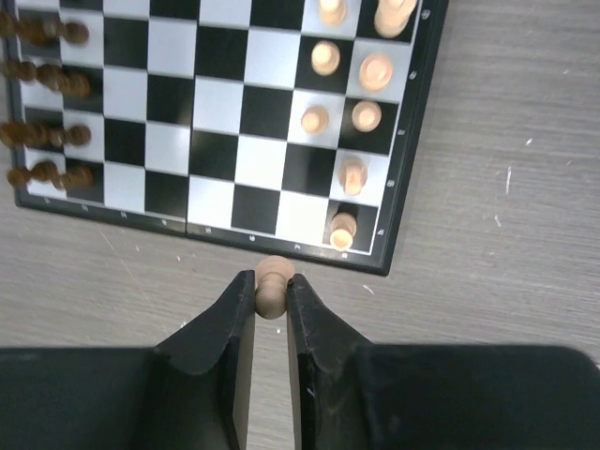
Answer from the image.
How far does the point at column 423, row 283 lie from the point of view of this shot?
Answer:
The point at column 423, row 283 sits about 28.5cm away.
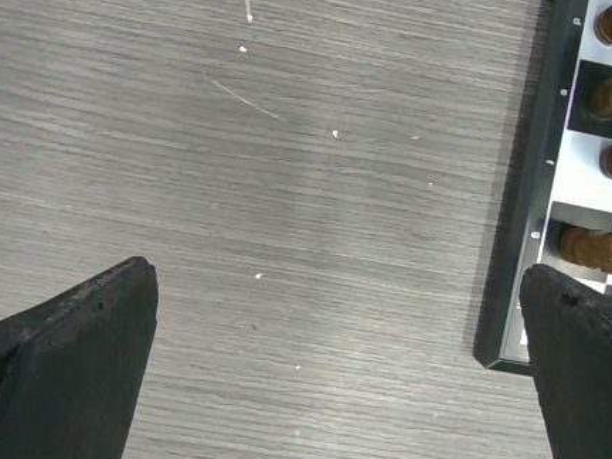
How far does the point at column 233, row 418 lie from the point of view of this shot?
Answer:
The point at column 233, row 418 sits about 28.5cm away.
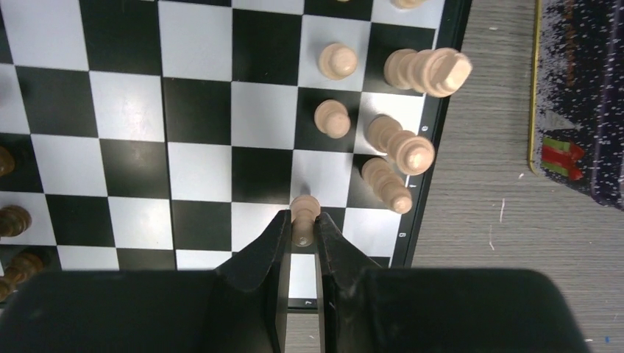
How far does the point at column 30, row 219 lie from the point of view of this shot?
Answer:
The point at column 30, row 219 sits about 16.8cm away.
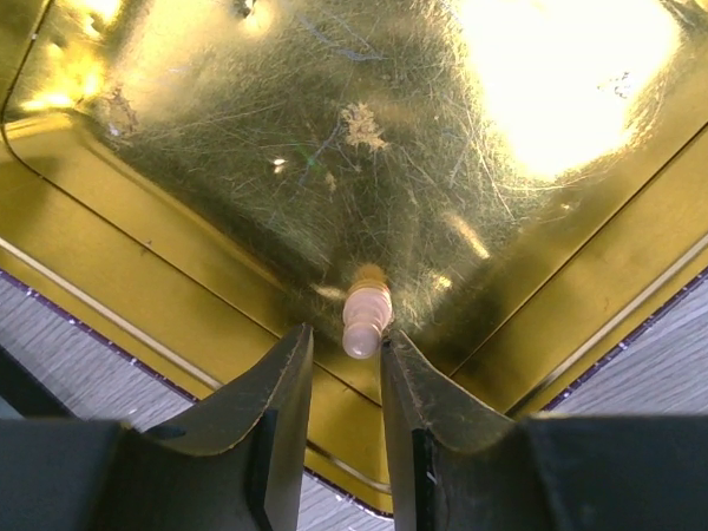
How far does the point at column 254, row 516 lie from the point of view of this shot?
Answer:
The point at column 254, row 516 sits about 6.7cm away.
